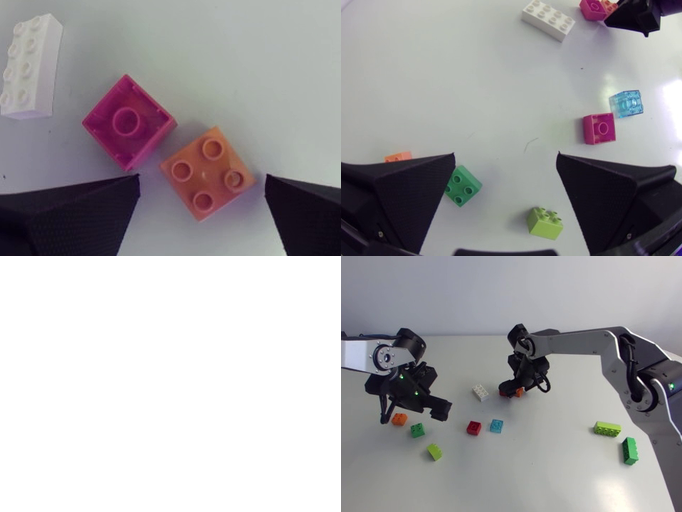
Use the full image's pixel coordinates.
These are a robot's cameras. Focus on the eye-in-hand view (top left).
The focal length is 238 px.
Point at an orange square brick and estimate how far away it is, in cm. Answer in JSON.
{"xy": [207, 170], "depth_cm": 10.0}
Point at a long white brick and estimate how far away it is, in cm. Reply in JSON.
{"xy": [30, 67], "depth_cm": 10.5}
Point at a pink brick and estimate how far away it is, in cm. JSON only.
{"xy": [128, 122], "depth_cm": 10.6}
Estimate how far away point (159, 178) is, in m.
0.117
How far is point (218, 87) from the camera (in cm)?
12.5
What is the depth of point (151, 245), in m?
0.111
